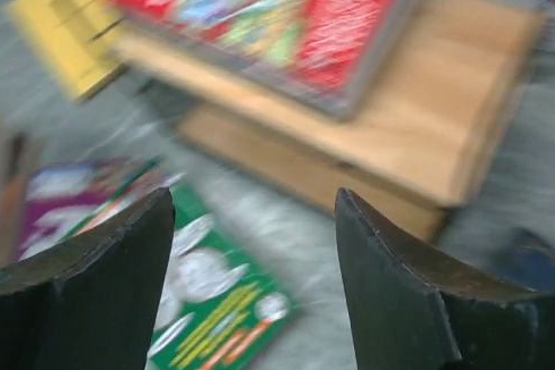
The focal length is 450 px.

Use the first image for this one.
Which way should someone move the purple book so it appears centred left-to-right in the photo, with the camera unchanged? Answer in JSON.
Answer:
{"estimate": "right"}
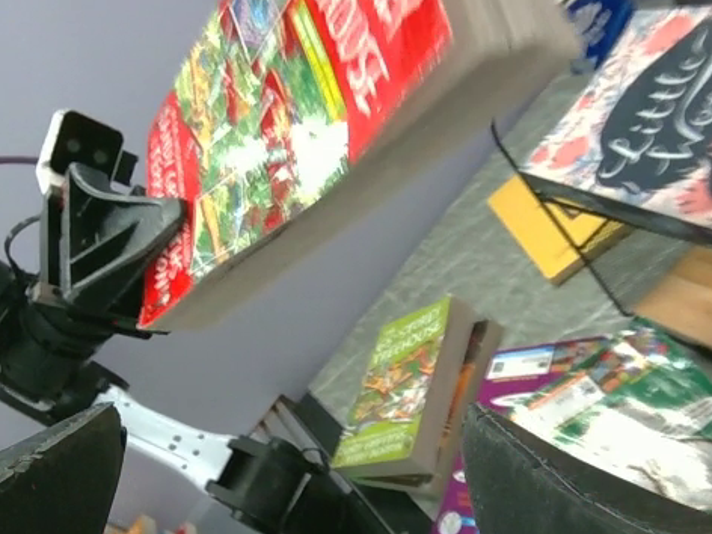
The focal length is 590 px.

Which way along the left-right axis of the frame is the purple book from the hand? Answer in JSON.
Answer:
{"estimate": "right"}
